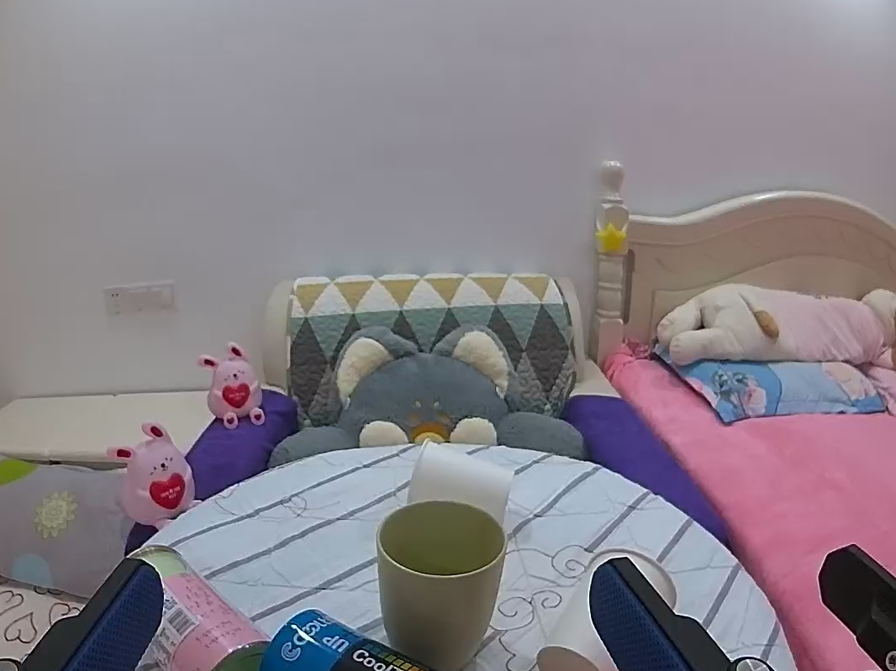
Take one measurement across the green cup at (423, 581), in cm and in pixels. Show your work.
Actual size ≈ 7.1 cm
Edge pixels: (377, 573), (497, 595)
Size in the image = √((497 - 377)² + (595 - 573)²) = 122 px
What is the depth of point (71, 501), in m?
1.001
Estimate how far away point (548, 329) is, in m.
1.129
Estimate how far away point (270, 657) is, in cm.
27.0
